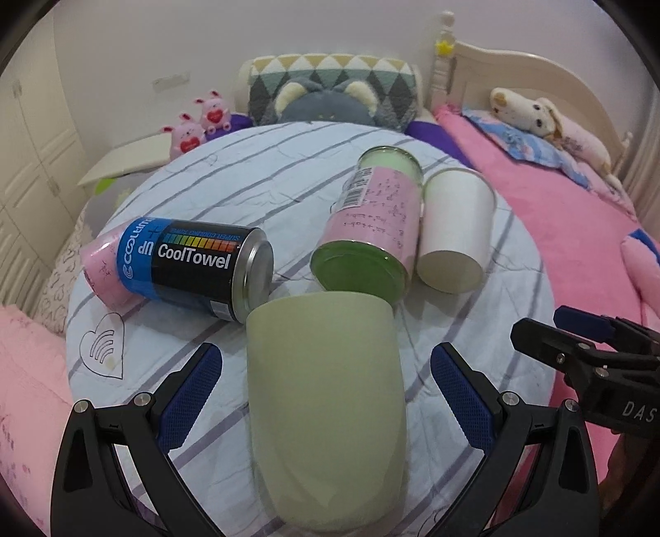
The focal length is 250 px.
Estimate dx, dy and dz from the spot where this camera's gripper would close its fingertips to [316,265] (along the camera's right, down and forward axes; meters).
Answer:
(-0.005, -0.038, 0.029)

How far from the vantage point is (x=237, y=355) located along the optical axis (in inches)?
6.15

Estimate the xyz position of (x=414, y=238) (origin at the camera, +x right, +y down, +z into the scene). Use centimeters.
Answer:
(6.0, -2.2, 16.3)

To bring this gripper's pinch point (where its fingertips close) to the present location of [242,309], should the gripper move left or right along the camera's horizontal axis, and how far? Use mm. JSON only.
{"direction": "left", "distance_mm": 48}

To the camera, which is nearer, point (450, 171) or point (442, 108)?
point (450, 171)

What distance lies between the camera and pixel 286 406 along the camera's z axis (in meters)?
0.086

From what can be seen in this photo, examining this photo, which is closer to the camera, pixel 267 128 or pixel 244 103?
pixel 267 128

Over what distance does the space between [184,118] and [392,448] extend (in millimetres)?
746

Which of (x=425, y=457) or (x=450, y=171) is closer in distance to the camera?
(x=425, y=457)

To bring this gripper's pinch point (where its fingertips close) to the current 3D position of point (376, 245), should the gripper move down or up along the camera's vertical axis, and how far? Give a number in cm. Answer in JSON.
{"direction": "up", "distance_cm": 4.9}

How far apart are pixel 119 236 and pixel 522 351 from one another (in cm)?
28.0

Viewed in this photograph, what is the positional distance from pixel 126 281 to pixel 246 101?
3.159 ft

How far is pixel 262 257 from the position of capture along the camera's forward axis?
0.158 metres

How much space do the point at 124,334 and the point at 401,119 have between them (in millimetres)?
1010

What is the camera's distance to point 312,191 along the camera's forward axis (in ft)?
0.861

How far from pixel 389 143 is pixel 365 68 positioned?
701 millimetres

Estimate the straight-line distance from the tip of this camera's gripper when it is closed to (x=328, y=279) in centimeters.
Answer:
4.6

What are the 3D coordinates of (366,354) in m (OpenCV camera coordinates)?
(0.016, 0.032, 0.094)

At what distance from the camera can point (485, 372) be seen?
14.3cm

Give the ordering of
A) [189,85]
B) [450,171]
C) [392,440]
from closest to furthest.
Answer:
[392,440] < [450,171] < [189,85]

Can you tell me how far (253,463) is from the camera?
0.114 meters

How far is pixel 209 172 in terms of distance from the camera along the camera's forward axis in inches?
11.57

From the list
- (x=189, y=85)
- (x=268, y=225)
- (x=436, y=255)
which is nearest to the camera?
(x=436, y=255)

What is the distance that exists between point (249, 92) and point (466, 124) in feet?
2.890

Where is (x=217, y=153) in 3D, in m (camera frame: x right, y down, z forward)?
(-0.161, -0.176, 0.328)

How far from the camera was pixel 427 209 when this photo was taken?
182 mm

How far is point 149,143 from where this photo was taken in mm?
991
